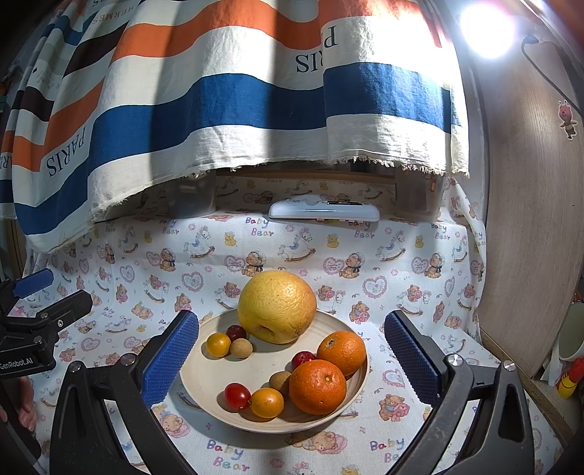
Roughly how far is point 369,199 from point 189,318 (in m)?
0.364

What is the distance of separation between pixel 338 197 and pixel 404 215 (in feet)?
0.399

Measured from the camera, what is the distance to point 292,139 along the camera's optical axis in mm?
296

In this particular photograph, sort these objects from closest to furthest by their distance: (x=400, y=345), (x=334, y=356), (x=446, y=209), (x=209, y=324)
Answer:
(x=400, y=345)
(x=334, y=356)
(x=209, y=324)
(x=446, y=209)

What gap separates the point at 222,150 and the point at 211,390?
243 millimetres

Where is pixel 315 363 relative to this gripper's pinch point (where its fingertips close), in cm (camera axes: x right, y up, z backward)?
(1.9, -6.2, -4.2)

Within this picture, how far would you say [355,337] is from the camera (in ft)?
0.666

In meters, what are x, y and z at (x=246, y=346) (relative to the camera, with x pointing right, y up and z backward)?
(-0.050, -0.109, -0.222)

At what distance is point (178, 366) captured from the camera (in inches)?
3.11

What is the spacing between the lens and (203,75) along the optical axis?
0.180m

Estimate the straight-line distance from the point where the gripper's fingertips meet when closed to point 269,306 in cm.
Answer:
9.8

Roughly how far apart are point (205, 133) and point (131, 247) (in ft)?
0.721

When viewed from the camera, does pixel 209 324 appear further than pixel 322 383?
Yes

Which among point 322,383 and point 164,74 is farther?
point 164,74

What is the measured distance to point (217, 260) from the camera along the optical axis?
0.295 meters

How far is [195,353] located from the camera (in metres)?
0.212

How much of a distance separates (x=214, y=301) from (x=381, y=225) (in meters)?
0.261

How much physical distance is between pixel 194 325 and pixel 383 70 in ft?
0.918

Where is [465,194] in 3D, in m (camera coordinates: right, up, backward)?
(0.292, 0.087, -0.287)

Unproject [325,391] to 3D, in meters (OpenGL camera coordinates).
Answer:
(0.026, -0.113, -0.147)

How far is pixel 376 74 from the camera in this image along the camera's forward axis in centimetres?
17.3

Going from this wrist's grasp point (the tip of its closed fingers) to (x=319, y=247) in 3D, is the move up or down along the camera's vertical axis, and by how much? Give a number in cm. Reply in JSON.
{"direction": "up", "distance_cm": 3.5}

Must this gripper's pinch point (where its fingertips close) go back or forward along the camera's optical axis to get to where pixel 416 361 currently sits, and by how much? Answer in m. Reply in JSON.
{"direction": "back", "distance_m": 0.059}

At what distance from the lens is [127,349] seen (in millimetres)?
210

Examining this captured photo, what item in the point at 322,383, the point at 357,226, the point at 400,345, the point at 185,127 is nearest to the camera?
the point at 400,345

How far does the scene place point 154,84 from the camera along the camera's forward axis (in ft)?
0.628
